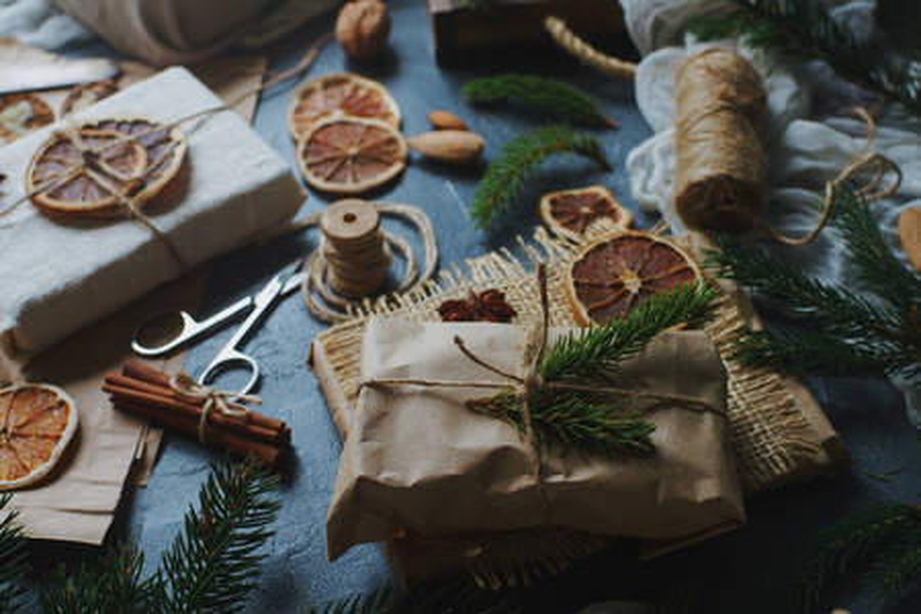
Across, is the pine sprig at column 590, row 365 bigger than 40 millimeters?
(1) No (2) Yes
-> (2)
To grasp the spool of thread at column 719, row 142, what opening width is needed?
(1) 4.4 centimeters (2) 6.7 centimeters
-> (1)
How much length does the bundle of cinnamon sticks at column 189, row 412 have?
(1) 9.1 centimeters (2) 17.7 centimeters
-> (1)
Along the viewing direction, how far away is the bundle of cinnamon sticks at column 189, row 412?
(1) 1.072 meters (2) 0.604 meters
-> (2)
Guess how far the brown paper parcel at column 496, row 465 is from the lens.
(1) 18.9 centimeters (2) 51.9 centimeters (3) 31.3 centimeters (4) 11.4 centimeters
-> (2)
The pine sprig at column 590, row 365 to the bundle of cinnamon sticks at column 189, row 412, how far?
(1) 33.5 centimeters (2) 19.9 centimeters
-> (2)
